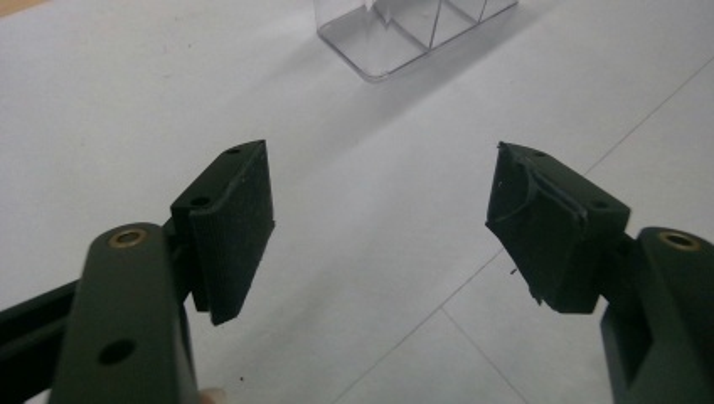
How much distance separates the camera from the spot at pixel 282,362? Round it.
0.13 m

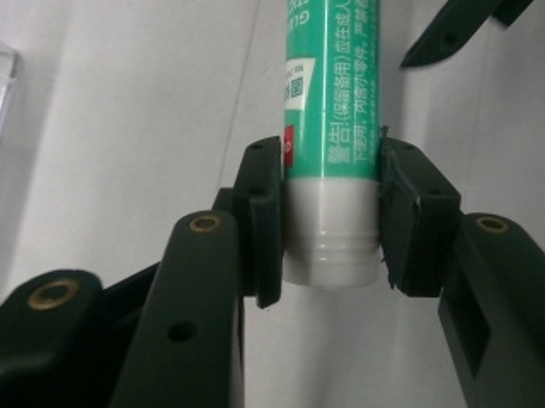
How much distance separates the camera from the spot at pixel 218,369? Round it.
0.05 m

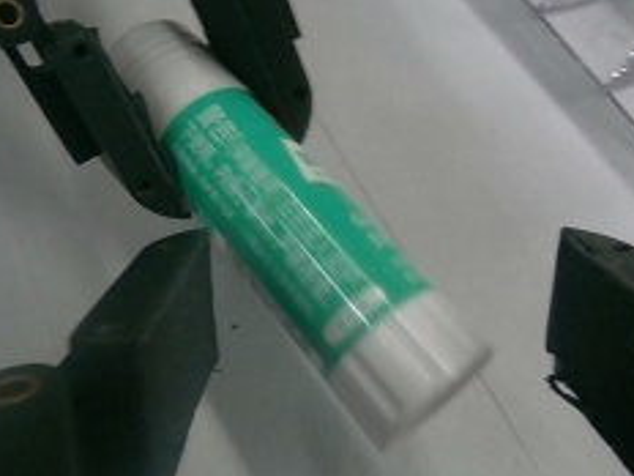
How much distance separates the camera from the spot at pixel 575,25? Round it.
0.23 m

